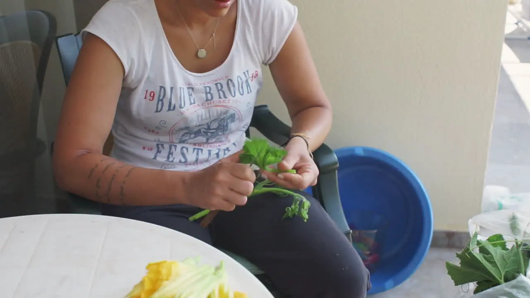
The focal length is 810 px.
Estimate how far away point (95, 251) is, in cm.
129.3
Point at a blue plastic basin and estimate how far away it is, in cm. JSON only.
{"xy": [389, 204], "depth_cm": 219.5}
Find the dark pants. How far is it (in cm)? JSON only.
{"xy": [273, 244], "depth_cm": 158.7}
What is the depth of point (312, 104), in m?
1.78
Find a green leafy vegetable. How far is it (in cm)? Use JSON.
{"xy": [268, 162], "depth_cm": 152.3}
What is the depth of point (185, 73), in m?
1.63
